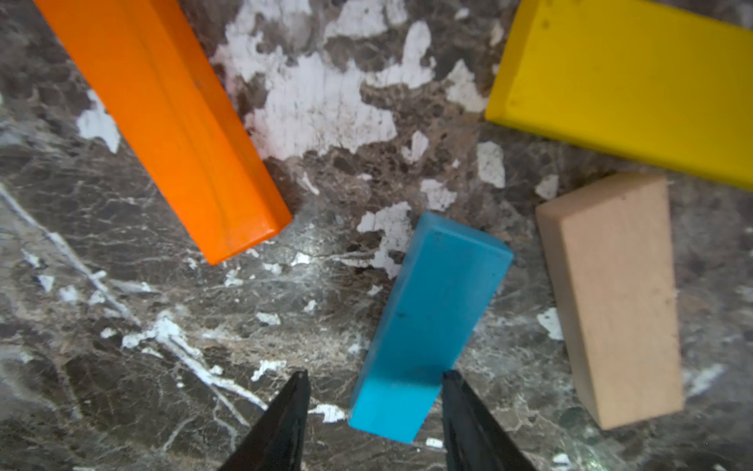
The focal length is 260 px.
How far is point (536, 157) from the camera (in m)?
0.087
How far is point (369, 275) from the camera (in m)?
0.103
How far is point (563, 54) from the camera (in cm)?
6.5
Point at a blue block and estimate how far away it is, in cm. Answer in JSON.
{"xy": [456, 262], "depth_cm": 8.0}
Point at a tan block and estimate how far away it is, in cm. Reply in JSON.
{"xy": [602, 226], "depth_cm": 8.0}
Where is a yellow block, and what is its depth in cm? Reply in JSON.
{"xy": [623, 77], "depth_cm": 6.7}
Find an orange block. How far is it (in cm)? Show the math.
Position in the image: (129, 41)
Opposite edges: (124, 137), (216, 76)
Size in pixels = √((216 − 124)² + (137 − 76)²) = 110 px
Physical size ≈ 3.2 cm
Distance from the camera = focal length × physical size / size in pixels = 260 × 3.2 / 110 = 7.6 cm
